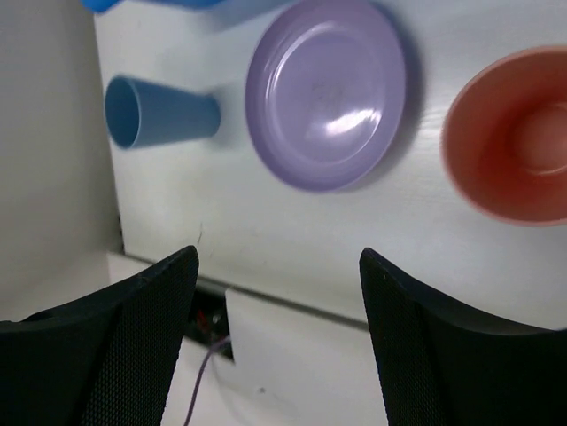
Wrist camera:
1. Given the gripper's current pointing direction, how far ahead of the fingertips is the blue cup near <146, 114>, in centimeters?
25.0 cm
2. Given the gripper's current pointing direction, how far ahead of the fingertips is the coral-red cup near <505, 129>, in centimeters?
14.1 cm
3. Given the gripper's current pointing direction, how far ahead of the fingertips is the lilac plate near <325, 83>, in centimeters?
26.3 cm
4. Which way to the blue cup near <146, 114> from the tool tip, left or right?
Left
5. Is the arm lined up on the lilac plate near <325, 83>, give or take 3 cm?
No
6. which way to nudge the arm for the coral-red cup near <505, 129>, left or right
Right
